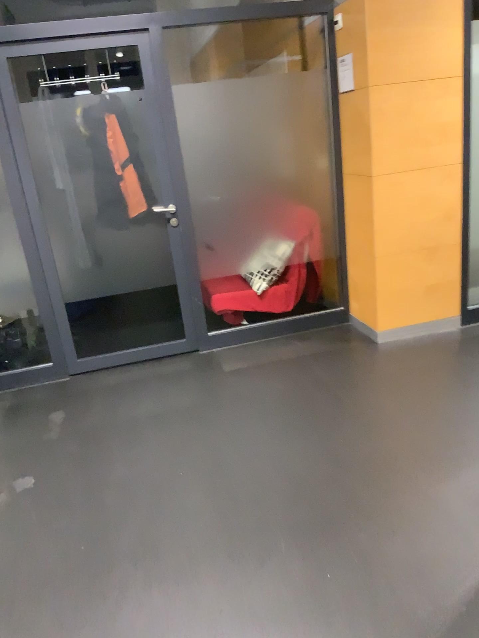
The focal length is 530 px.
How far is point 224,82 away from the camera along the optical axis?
3365mm

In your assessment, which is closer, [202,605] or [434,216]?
[202,605]

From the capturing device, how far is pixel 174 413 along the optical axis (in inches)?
116

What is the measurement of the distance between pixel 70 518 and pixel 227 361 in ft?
5.14

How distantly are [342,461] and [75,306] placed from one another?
2.18 metres

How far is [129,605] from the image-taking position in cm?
173

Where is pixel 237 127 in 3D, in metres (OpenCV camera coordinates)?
(-0.01, -1.19, 3.42)

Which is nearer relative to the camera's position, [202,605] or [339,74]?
[202,605]

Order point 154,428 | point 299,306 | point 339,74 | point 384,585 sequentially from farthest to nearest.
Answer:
1. point 299,306
2. point 339,74
3. point 154,428
4. point 384,585

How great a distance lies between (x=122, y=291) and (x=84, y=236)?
0.43m

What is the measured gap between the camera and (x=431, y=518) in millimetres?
1948

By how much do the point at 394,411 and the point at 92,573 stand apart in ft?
5.21

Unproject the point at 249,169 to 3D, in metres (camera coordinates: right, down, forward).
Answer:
(0.07, -0.94, 3.51)

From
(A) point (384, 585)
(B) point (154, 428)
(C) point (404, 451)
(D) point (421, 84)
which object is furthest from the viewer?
(D) point (421, 84)

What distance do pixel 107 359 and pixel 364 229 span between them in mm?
1929

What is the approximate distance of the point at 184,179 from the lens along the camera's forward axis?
11.2 feet

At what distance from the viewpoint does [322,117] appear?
352 centimetres

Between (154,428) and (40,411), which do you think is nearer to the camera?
(154,428)

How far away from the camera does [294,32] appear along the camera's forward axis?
13.2 feet

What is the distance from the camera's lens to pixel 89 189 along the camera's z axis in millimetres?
3350

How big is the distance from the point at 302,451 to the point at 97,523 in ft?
3.08

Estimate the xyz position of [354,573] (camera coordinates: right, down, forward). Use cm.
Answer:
(38, 86, 175)

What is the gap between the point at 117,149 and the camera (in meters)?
3.31
